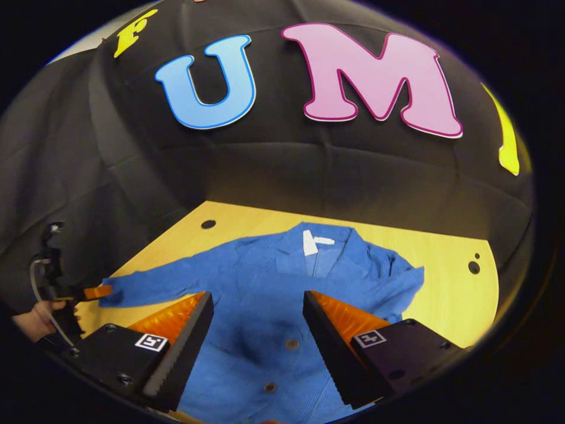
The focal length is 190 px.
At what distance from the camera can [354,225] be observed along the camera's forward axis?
53.9 cm

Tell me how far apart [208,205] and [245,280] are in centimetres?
43.6

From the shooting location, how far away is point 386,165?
389 mm

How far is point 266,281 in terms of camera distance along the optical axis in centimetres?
38.9

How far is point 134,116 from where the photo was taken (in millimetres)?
468

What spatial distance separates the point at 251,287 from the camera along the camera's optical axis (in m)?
0.38

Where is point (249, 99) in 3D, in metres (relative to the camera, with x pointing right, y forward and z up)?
(-0.068, 0.385, 0.317)

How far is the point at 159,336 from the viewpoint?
0.06 metres

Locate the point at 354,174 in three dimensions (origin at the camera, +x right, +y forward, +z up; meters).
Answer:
(0.182, 0.444, 0.107)

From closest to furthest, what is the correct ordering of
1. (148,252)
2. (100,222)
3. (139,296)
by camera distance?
(139,296) → (148,252) → (100,222)

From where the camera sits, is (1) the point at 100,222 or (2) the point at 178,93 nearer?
(2) the point at 178,93

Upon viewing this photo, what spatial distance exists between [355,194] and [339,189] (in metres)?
0.05

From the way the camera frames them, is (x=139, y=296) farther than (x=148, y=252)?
No

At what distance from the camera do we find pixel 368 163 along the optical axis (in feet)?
1.34

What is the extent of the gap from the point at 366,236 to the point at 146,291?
609 mm

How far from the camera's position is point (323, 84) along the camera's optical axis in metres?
0.31

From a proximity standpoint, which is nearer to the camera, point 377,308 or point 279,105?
point 377,308

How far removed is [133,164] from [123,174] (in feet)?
0.33

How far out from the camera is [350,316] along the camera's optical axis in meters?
0.10

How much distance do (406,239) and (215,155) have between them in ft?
2.13

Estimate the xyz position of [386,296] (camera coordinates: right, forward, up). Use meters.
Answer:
(0.210, 0.289, -0.177)

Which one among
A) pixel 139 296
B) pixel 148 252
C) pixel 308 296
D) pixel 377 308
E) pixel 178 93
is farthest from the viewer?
pixel 148 252

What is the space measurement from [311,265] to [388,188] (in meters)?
0.29
